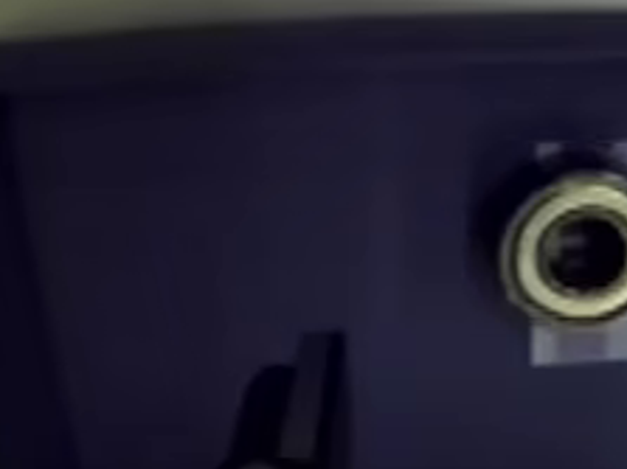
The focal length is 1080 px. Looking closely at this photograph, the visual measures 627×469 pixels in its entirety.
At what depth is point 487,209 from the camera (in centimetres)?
21.2

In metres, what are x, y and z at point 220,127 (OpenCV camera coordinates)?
(-0.018, -0.021, 0.210)

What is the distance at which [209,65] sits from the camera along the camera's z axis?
0.591ft

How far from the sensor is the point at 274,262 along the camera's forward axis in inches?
8.68

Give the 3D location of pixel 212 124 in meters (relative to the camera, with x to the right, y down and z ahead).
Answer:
(-0.020, -0.021, 0.210)

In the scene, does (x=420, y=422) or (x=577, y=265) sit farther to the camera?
(x=420, y=422)

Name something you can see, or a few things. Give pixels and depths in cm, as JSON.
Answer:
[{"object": "dark blue tray", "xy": [223, 228], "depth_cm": 21.9}, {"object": "bearing", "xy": [586, 248], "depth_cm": 21.0}]

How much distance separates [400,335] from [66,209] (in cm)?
7.4

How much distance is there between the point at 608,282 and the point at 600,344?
0.87 inches

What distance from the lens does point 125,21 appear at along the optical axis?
0.675 feet

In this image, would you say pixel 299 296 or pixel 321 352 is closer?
pixel 321 352

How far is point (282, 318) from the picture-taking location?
22.5 centimetres

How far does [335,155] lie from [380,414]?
0.197 ft

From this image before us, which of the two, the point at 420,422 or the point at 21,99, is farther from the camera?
the point at 420,422

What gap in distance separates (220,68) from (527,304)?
0.248ft

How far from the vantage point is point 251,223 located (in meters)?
0.217

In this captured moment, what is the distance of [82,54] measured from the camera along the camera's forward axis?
0.625ft

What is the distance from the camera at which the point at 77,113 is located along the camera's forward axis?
0.211 meters
